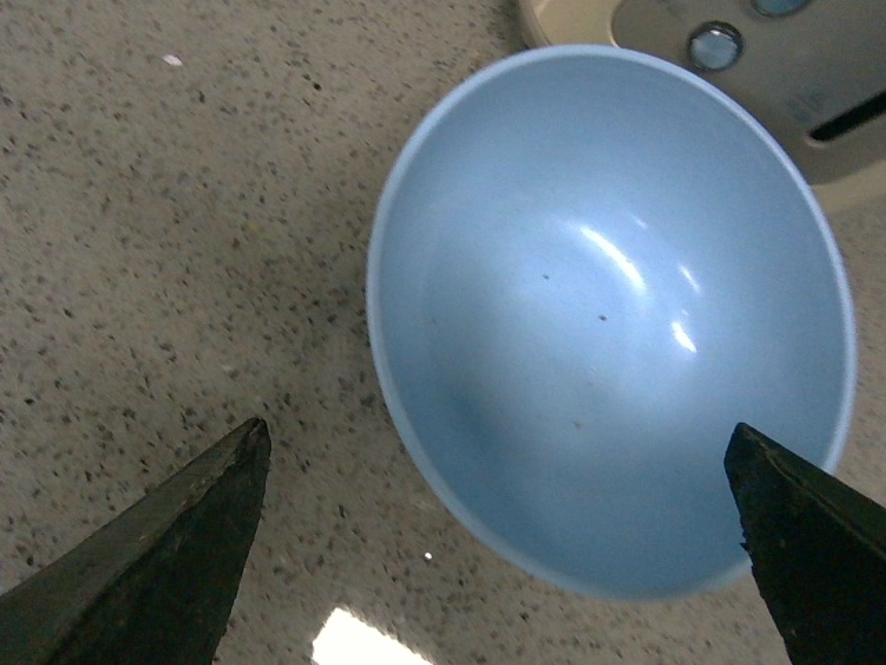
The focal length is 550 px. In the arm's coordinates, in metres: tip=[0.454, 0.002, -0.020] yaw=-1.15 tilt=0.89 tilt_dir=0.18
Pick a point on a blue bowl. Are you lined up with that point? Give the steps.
Blue bowl: at (607, 277)
Spot straight below the gripper: (410, 473)
Offset right in the image ≈ 0.063 m
Offset up in the image ≈ 0.066 m
Image right, in the arm's axes = (cos(yaw), sin(yaw)) = (cos(-1.15), sin(-1.15)) = (0.408, -0.913)
Image up, in the arm's axes = (-sin(yaw), cos(yaw)) = (0.913, 0.408)
Move = offset right · image right + offset up · image up = 0.063 · (0.408, -0.913) + 0.066 · (0.913, 0.408) = (0.086, -0.031) m
New position = tip + move = (0.454, 0.002) + (0.086, -0.031) = (0.540, -0.029) m
Distance to move = √(0.086² + (-0.031)²) = 0.091 m
Lined up (within 0.02 m)? 0.091 ≥ 0.02, so no
